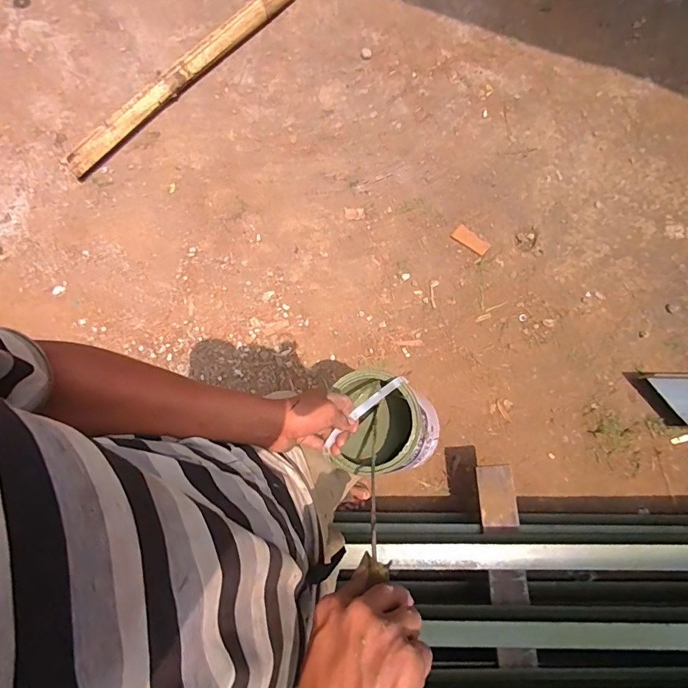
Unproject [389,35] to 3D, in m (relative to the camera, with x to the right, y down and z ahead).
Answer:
(0.173, -1.183, 1.678)

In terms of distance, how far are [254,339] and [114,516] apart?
121.8cm

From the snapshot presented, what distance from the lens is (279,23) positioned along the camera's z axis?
5.457 ft

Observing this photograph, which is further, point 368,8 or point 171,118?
point 368,8

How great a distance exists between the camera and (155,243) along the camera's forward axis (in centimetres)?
149.5

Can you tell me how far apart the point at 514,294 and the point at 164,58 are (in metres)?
1.525

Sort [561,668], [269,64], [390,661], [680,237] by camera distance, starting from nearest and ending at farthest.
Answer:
[390,661] < [561,668] < [680,237] < [269,64]

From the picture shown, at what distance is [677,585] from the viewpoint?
1190 mm

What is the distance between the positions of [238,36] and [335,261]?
96.0cm

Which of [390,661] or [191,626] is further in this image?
[390,661]

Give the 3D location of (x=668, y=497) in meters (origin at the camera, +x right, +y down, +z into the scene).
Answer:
(0.950, 0.451, 1.283)

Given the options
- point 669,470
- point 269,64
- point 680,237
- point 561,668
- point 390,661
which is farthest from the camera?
point 269,64

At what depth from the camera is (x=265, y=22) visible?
165.1 centimetres

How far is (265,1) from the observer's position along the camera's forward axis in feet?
5.301

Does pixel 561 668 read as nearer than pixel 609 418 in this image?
Yes

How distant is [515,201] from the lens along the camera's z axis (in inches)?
59.31

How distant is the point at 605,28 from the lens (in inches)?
65.38

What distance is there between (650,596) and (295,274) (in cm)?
132.8

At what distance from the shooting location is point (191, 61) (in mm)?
1558

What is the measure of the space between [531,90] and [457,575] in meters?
1.671

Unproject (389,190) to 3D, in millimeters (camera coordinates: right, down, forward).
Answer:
(157, -534, 1519)

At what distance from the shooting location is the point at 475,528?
1.098 meters

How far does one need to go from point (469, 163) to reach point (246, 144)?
0.791 meters
